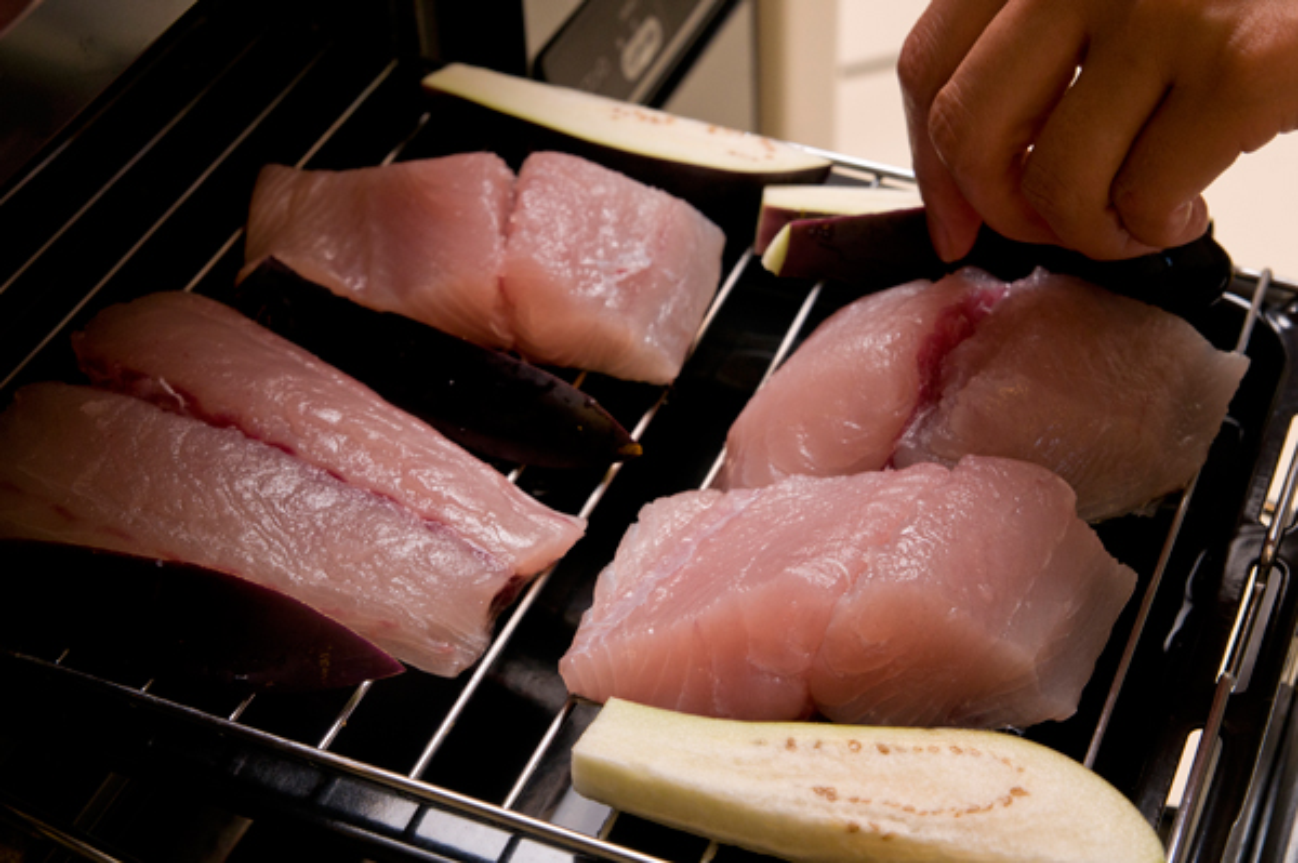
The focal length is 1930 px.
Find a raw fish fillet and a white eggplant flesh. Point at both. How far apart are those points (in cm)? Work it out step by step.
Raw fish fillet: pixel (859, 600), depth ≈ 40.3 cm
White eggplant flesh: pixel (619, 137), depth ≈ 53.6 cm
Gap in the image plane ≈ 12.8 cm
Depth gap = 53.6 − 40.3 = 13.3 cm
Straight-line distance = √(gap in the image plane² + depth gap²) = √(12.8² + 13.3²) = 18.5 cm
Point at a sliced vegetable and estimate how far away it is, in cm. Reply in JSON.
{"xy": [1000, 256], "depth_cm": 48.5}
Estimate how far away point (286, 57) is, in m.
0.54
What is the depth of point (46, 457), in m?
0.45
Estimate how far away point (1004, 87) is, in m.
0.40
